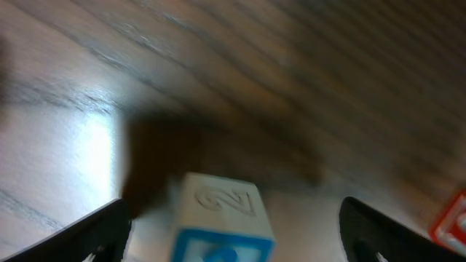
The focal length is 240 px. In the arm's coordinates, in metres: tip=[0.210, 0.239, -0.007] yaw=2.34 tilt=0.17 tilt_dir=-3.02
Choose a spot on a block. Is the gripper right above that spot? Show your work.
Block: at (223, 230)
Going straight down, the gripper lands at: (228, 206)
Offset right in the picture ≈ -0.004 m
Offset up in the picture ≈ 0.013 m, after correcting for the viewing angle (in raw pixels, the point is below the landing spot)
Picture right, in the arm's axes = (cos(yaw), sin(yaw)) = (cos(2.34), sin(2.34)) = (-0.696, 0.718)
Picture up, in the arm's axes = (-sin(yaw), cos(yaw)) = (-0.718, -0.696)
Move = offset right × picture right + offset up × picture up = -0.004 × (-0.696, 0.718) + 0.013 × (-0.718, -0.696) = (-0.007, -0.012) m
Target = tip + move = (0.210, 0.239) + (-0.007, -0.012) = (0.203, 0.227) m
Distance to move = √((-0.007)² + (-0.012)²) = 0.014 m
Lined up (within 0.02 m)? 0.014 < 0.02, so yes
